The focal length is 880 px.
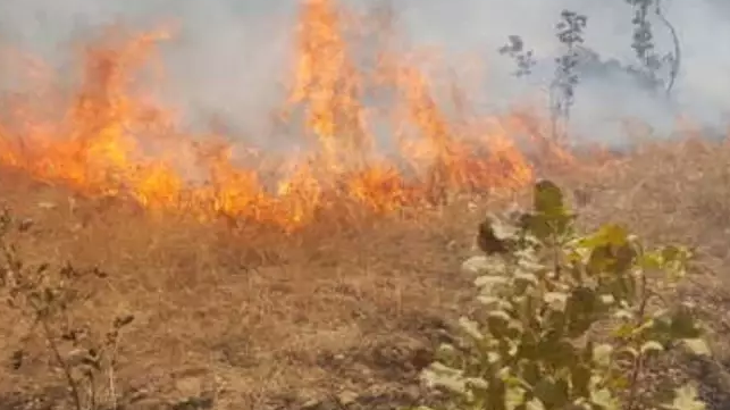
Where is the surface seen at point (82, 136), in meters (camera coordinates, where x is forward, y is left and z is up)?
(9.01, 2.98, 0.71)

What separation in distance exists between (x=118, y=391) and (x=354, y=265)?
2.57 metres

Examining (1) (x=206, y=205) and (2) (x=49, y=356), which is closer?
(2) (x=49, y=356)

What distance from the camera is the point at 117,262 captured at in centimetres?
687

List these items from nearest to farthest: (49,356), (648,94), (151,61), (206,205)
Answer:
1. (49,356)
2. (206,205)
3. (151,61)
4. (648,94)

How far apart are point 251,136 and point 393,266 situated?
3.65 m

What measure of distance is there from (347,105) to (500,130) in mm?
2928

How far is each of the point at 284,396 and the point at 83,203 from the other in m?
3.56

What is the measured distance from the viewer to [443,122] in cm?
1098

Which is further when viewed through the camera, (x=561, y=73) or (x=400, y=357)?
(x=561, y=73)

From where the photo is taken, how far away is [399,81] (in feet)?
35.3

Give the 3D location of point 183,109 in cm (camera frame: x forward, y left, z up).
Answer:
(1092, 230, 121)

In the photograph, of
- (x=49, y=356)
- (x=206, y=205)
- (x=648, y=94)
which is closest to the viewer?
(x=49, y=356)

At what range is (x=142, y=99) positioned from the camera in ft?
33.3

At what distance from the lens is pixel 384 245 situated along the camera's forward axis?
25.6 ft

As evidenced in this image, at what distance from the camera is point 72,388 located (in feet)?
15.9

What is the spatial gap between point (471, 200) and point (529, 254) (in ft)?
24.9

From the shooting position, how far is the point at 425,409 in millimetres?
2159

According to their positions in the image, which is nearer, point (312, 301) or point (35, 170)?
point (312, 301)

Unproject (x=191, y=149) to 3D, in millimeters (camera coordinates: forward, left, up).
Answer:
(9251, 1860, 594)

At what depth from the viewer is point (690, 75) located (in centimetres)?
2770

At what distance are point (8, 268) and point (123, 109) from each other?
11.2 ft

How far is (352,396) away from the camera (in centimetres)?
535
